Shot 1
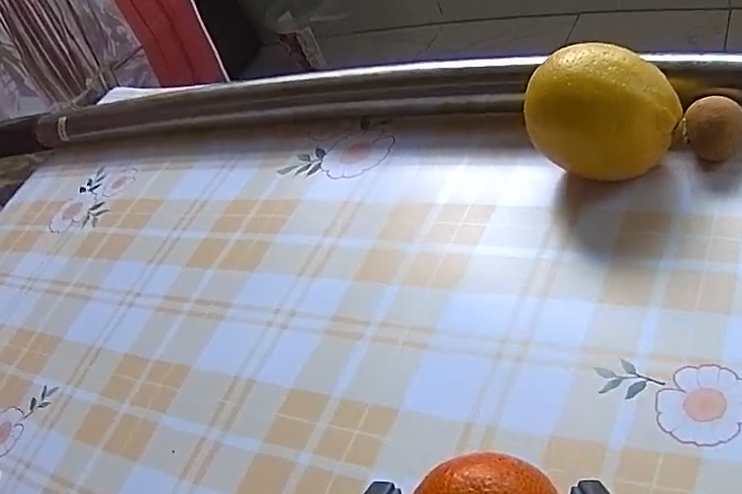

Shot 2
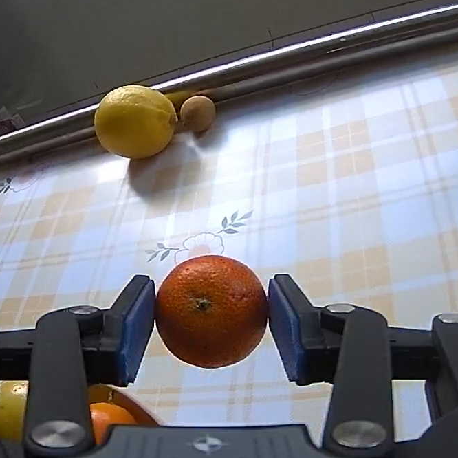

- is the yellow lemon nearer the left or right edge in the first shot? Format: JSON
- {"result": "right"}
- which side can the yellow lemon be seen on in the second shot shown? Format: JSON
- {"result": "left"}
